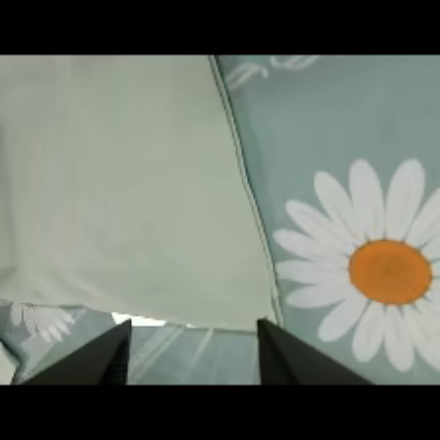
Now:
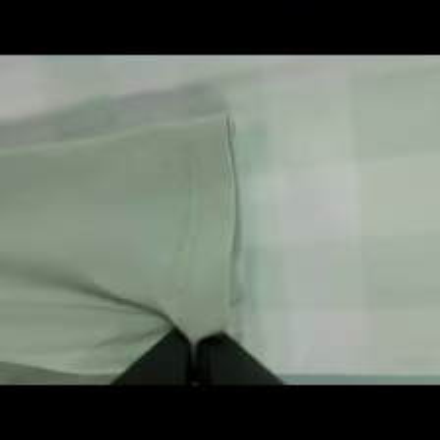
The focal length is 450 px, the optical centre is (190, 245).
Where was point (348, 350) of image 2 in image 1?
out of view
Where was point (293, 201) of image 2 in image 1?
out of view
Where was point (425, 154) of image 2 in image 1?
out of view
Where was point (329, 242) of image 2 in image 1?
out of view
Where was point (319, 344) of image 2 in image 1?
out of view
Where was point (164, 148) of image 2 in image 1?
out of view
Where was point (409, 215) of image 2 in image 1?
out of view
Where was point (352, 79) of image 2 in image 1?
out of view
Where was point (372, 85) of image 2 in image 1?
out of view
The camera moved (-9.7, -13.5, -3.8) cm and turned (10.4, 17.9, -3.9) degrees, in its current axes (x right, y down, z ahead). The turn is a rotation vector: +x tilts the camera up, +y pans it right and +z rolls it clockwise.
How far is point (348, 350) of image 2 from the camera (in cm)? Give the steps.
In image 1: out of view, so can't triangulate
Depth by eye ≈ 24.1 cm
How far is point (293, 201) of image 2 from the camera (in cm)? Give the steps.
In image 1: out of view, so can't triangulate
Depth by eye ≈ 23.1 cm
